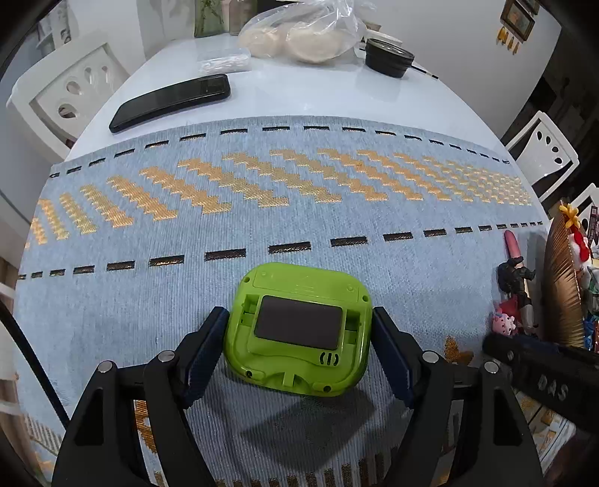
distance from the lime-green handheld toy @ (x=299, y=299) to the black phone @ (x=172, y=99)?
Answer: About 26.9 centimeters.
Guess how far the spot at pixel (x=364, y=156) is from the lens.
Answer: About 18.8 centimeters.
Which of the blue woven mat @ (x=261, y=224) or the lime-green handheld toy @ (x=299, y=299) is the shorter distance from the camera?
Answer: The lime-green handheld toy.
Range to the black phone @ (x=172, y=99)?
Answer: About 20.2 centimeters.
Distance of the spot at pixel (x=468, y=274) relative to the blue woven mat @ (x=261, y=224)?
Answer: About 16.5 centimeters.
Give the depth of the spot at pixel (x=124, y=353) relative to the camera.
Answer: About 10.0 centimeters.
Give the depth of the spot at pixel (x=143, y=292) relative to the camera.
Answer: About 11.8 centimeters.
